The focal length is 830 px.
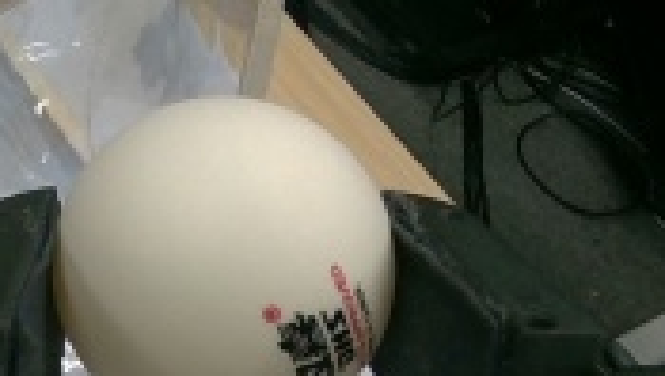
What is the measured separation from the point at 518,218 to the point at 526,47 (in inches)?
19.04

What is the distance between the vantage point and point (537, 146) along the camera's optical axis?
176.0 cm

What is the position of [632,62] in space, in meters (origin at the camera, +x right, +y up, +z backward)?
(0.591, 0.253, -1.852)

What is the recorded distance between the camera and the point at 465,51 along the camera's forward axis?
173.3cm

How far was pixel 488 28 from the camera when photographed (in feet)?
5.792

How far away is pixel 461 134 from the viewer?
169.1cm

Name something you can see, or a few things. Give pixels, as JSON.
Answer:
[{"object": "white ball", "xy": [222, 267]}]

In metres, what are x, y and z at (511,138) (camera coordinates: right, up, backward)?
(0.337, 0.096, -1.740)

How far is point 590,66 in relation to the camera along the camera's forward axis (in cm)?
204.8

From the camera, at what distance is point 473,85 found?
1.787 meters

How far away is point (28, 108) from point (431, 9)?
1.361m

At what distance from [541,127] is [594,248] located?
30.4 centimetres

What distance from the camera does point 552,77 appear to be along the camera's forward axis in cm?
194.6

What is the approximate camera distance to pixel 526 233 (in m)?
1.568
